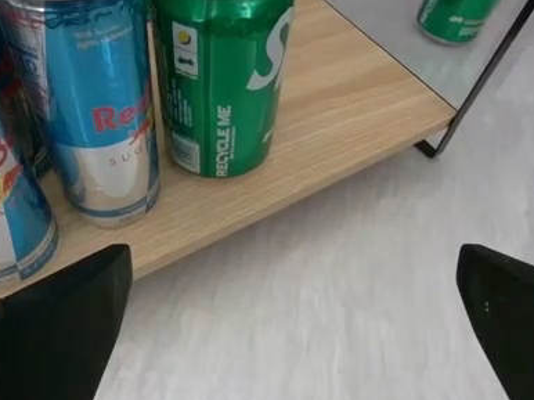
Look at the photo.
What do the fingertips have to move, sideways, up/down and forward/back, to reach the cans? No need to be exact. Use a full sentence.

The three-part move needed to put the fingertips on the cans is 23 millimeters left, 41 millimeters up and 102 millimeters forward.

